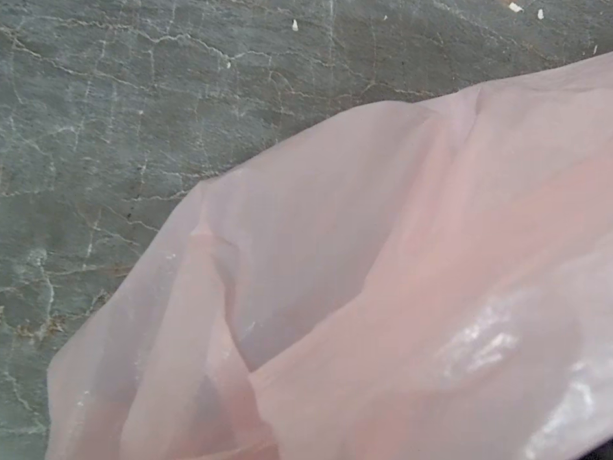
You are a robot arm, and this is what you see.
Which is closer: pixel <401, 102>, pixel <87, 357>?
Pixel <87, 357>

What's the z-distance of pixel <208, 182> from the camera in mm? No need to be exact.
~166 mm

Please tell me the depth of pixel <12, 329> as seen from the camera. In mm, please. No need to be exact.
~151 mm

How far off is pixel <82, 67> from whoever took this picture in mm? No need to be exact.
~168 mm

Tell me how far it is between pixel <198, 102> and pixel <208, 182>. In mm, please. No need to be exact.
~30 mm

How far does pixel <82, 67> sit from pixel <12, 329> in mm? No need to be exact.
~87 mm

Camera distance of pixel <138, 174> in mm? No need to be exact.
~164 mm

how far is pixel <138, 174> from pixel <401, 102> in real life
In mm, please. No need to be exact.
~107 mm

